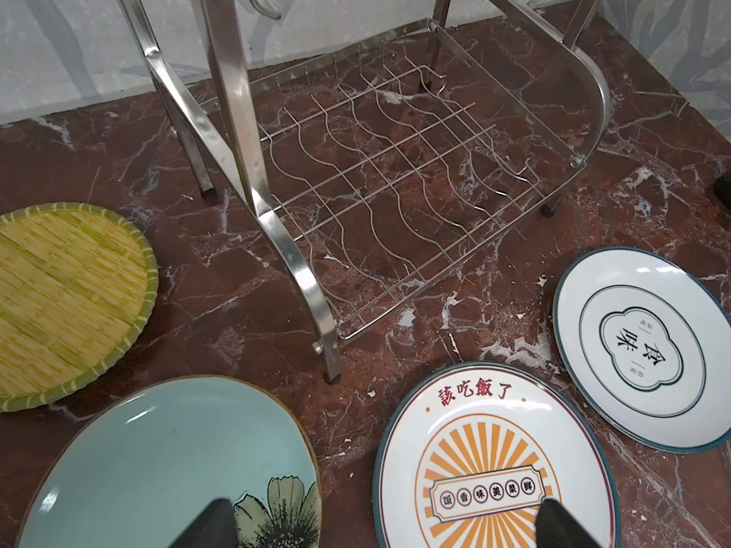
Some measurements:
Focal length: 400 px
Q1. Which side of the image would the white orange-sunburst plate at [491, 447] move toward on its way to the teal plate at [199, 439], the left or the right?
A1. Left

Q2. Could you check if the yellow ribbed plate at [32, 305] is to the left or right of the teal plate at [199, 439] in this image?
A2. Left

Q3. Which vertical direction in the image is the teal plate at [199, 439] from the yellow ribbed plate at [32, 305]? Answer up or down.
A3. Down

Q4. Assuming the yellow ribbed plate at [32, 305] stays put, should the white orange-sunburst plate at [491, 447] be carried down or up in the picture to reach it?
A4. Up

